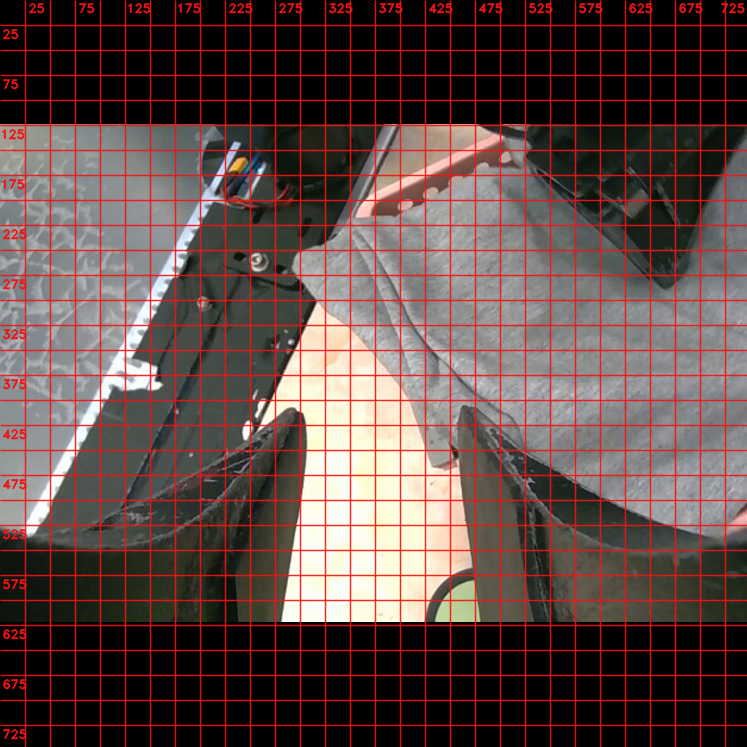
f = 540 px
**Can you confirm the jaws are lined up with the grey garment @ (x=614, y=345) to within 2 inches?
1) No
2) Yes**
1)

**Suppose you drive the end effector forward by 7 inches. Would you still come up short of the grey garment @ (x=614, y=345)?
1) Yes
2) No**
2)

